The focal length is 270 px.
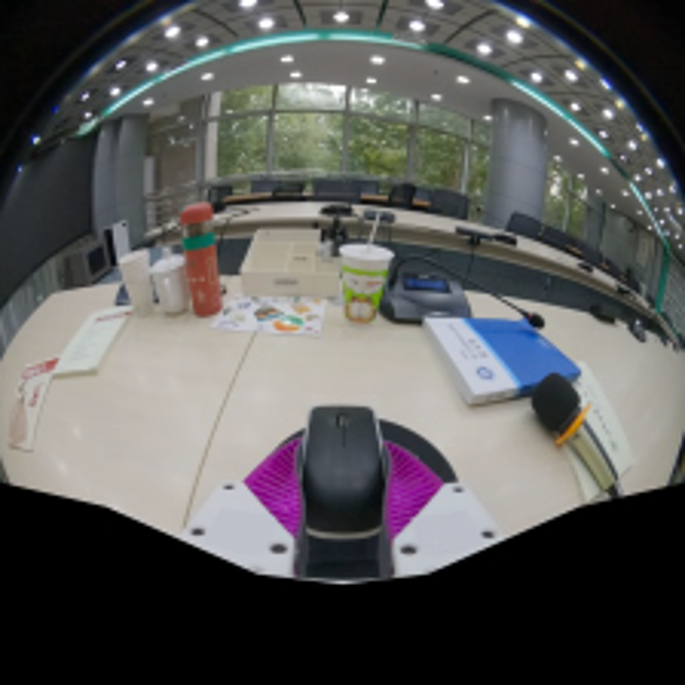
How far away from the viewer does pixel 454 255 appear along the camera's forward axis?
10.758ft

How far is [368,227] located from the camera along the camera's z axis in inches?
58.14

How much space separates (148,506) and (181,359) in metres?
0.25

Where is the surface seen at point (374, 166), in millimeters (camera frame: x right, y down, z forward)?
(604, -3341, 4298)

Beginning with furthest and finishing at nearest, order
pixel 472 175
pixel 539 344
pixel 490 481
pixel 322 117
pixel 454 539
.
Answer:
pixel 472 175, pixel 322 117, pixel 539 344, pixel 490 481, pixel 454 539

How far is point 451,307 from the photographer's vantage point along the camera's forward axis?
52.7cm

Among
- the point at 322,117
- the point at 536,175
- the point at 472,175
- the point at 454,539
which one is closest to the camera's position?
the point at 454,539

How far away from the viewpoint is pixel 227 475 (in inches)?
9.26

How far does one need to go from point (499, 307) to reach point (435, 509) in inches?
27.06

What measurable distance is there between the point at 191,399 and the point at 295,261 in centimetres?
37.6

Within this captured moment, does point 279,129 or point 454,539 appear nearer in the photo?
point 454,539

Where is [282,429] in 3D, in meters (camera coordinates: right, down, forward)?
(-0.070, 0.102, 0.295)

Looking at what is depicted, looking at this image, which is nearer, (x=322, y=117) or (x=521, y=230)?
(x=521, y=230)

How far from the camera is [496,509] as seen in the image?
208 mm

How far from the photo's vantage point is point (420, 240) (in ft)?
5.09

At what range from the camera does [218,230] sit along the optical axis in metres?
1.48

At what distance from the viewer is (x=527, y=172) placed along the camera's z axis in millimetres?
2476

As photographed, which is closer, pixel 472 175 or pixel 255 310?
pixel 255 310

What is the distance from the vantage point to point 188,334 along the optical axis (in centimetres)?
43.3

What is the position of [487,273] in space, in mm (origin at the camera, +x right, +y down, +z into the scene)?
(1599, -750, 2583)

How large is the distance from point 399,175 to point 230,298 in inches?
202.61

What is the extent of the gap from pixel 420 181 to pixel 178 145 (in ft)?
16.31

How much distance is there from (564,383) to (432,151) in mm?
5569
